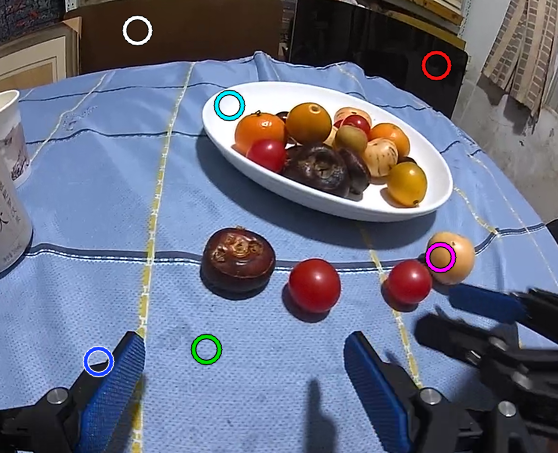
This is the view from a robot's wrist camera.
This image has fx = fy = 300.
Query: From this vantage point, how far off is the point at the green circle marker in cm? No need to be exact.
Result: Approximately 14 cm.
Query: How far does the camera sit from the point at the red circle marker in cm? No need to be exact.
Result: Approximately 125 cm.
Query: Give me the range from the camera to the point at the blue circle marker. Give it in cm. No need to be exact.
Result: Approximately 12 cm.
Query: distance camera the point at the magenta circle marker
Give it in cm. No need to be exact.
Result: Approximately 20 cm.
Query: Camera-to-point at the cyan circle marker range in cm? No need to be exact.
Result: Approximately 30 cm.
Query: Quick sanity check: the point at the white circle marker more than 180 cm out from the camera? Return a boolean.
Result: False
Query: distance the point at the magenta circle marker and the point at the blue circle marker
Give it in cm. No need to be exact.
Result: Approximately 23 cm.
